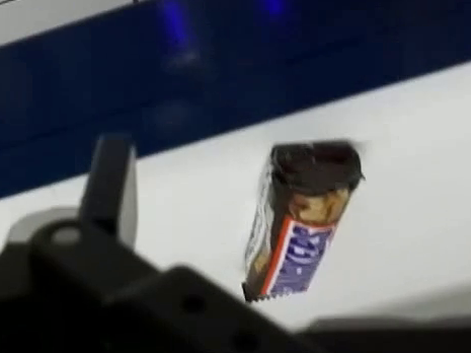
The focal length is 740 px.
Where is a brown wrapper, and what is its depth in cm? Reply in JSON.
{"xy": [299, 219], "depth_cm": 28.0}
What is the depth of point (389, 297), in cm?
42.4
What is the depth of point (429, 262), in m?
0.390
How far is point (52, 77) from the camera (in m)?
0.300
